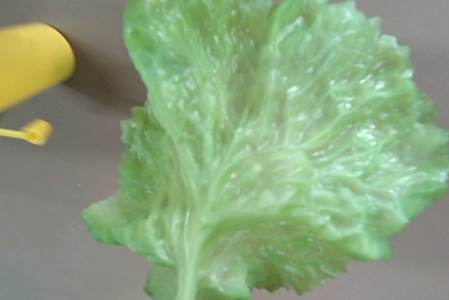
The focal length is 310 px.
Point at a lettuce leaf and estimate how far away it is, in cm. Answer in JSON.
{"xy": [276, 166], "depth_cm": 8.1}
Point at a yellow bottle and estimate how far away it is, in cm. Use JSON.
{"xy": [15, 68], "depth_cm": 21.3}
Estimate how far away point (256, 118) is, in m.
0.082
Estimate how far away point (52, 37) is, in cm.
25.3
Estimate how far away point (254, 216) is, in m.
0.082
